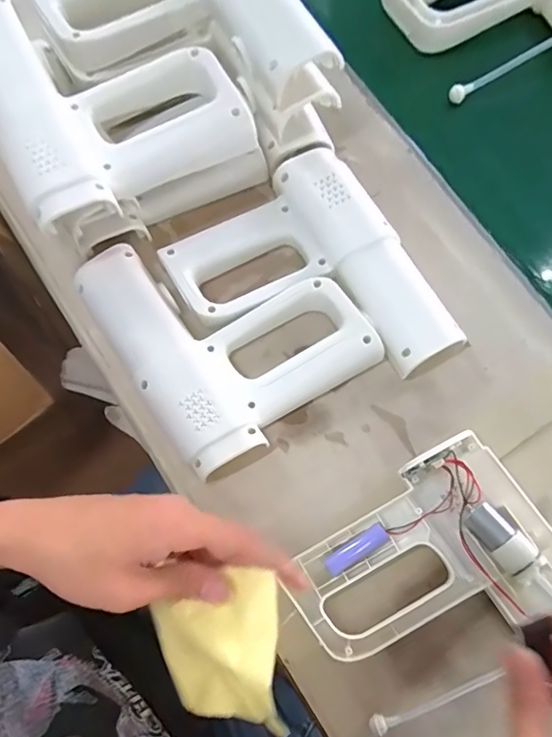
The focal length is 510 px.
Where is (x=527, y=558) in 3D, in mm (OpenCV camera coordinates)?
(175, 133, 323)

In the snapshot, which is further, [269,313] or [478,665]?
[269,313]

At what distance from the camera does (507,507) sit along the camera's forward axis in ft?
1.167

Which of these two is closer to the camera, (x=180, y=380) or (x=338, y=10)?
(x=180, y=380)

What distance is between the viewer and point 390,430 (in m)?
0.406

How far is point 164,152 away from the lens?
1.375 feet

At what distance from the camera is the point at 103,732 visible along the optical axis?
1.085 ft

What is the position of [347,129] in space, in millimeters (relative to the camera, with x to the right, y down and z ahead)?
(69, -206, 508)

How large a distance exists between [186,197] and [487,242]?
0.264 m

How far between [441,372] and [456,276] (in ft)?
0.277

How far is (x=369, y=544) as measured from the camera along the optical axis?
351 mm

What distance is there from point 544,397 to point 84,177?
38.6 cm

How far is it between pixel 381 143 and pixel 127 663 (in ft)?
1.739

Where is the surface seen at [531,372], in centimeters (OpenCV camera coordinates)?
(21.1, 0.9, 41.2)

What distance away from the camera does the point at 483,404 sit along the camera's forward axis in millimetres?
408

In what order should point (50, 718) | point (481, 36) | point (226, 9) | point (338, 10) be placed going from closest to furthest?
point (50, 718), point (226, 9), point (481, 36), point (338, 10)

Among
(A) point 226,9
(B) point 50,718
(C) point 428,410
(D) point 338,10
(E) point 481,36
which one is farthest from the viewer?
(D) point 338,10

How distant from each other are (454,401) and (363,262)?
13.6 centimetres

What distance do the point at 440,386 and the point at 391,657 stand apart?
0.218 m

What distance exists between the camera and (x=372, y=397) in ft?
1.363

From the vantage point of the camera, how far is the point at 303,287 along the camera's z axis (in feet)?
1.399

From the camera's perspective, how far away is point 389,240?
1.427 ft

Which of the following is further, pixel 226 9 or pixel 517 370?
pixel 226 9
